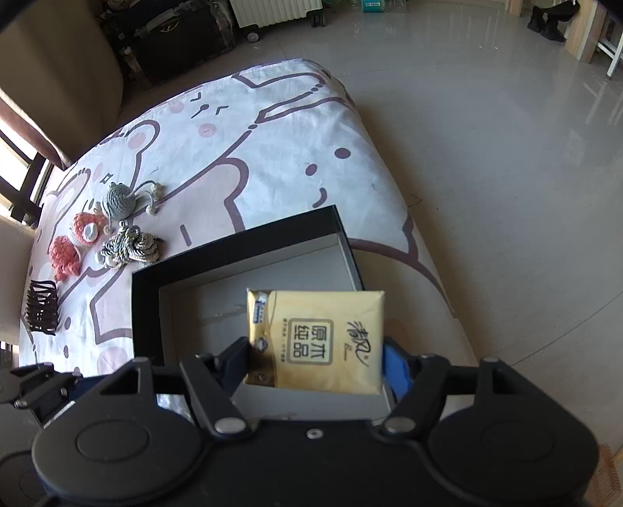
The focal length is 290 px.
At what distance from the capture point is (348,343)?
0.123 metres

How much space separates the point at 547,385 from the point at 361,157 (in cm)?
44.5

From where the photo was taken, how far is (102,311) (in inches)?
11.64

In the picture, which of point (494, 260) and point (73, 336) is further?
point (494, 260)

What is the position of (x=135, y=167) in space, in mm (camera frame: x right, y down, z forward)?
(-305, -171, 393)

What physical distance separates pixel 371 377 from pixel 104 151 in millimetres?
628

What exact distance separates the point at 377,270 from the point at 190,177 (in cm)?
27.2

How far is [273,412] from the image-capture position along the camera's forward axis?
0.230 meters

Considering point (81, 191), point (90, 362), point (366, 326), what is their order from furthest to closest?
point (81, 191) > point (90, 362) > point (366, 326)

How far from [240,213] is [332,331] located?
228 mm

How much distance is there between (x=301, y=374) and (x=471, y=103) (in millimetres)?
754

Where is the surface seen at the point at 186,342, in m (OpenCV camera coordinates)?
(-0.131, 0.072, 0.263)

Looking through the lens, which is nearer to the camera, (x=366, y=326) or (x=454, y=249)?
(x=366, y=326)

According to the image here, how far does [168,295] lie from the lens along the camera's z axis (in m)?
0.275

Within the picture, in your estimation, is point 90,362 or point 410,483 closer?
point 410,483

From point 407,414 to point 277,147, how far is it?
1.150 ft

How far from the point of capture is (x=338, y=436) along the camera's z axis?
5.4 cm

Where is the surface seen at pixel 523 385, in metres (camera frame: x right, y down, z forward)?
(0.060, 0.034, 0.064)

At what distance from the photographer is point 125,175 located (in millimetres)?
391

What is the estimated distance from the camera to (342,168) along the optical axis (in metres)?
0.318

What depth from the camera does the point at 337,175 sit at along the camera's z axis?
31.5cm

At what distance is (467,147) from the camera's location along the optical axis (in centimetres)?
51.1

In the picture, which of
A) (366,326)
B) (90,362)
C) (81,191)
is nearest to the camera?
(366,326)
